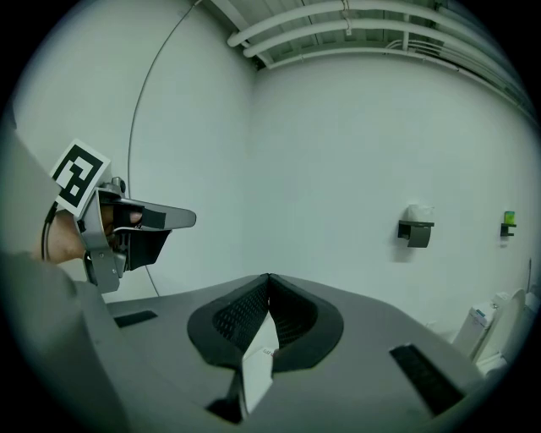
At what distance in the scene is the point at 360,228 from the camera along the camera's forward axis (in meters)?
0.639

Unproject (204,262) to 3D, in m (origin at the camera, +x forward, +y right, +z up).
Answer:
(0.662, -0.378, -0.285)

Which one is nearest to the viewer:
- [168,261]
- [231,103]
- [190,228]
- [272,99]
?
[168,261]

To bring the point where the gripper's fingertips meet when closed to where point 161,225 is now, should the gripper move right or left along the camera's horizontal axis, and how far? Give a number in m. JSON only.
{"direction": "left", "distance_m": 0.114}

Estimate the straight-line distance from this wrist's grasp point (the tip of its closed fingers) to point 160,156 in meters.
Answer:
0.649

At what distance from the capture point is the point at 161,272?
1.424 ft

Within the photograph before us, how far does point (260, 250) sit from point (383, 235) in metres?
0.811

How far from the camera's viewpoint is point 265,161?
3.007 feet

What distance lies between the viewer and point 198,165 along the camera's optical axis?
61.0 cm

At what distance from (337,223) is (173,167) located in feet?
2.998

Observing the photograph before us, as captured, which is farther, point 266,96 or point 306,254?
point 266,96

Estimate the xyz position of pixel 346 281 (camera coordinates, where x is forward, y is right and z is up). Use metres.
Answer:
(0.662, 0.466, -0.418)

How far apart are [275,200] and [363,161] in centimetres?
60.8

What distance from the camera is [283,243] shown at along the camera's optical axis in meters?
0.852

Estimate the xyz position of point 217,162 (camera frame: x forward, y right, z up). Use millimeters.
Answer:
(734, -331, 317)

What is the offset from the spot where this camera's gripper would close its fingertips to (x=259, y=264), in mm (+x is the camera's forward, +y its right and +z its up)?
(831, -74, -339)

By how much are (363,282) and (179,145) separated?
125.6 cm

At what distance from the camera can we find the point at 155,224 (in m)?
0.109

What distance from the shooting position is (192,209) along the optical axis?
1.957 ft

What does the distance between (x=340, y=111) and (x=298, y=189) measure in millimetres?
620

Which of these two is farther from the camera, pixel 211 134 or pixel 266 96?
pixel 266 96

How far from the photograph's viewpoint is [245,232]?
994mm

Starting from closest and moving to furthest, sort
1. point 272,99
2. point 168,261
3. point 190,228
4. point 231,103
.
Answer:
point 168,261
point 190,228
point 231,103
point 272,99

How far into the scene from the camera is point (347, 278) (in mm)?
659

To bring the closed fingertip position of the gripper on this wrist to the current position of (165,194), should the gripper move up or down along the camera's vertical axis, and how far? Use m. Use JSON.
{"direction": "up", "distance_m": 0.138}

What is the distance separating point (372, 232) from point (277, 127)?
0.970 m
